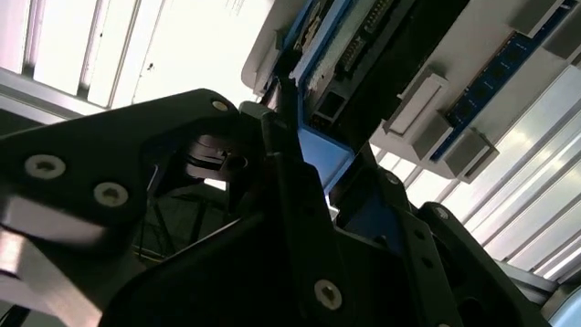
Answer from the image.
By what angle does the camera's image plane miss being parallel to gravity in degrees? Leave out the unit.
55

